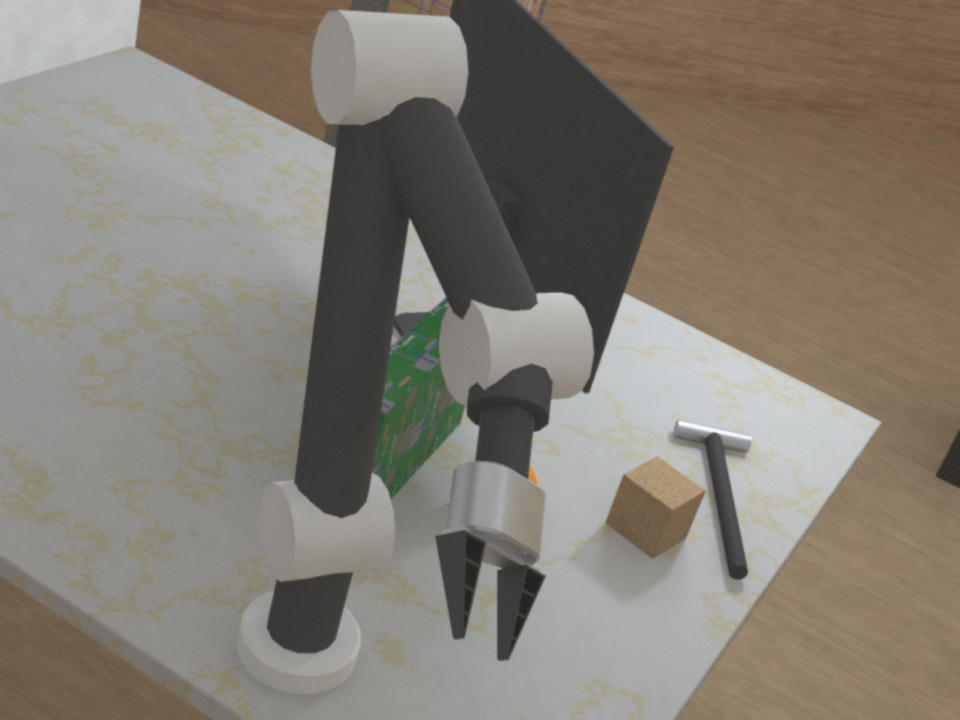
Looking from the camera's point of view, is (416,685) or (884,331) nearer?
(416,685)

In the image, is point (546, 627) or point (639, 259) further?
point (639, 259)

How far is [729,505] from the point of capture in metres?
1.98

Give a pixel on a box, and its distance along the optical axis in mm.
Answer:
(654, 507), 1856 mm

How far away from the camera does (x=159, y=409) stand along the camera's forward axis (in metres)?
1.89

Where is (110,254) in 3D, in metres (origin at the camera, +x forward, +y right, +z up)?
(2.170, -0.544, 0.155)

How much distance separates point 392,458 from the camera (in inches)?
69.97

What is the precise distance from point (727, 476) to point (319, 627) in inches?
28.53

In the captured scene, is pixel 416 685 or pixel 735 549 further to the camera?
pixel 735 549

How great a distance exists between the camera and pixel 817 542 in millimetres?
3270

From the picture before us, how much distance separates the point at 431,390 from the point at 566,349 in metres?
0.50

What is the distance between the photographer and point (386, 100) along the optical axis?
127.5 centimetres

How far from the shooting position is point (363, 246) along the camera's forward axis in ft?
4.41

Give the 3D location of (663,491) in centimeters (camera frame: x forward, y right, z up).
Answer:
(186.6, 23.2, -16.7)

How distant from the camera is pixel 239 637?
1567 millimetres

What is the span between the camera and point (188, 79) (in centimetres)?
273.3

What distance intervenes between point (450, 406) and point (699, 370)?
0.53m

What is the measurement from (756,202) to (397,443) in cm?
318.4
